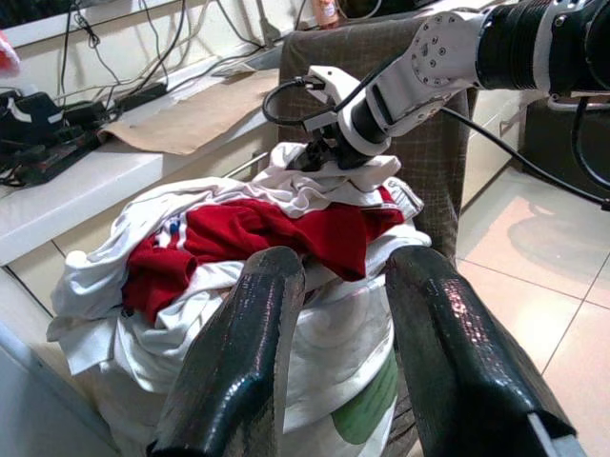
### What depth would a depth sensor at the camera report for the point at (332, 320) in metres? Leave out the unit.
0.376

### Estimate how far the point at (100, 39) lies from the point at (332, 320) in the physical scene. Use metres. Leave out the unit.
0.898

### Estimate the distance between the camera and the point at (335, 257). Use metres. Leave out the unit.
0.365

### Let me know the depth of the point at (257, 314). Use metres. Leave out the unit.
0.066

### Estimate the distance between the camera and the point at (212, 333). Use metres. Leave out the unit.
0.065

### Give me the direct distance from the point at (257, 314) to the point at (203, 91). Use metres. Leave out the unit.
0.892

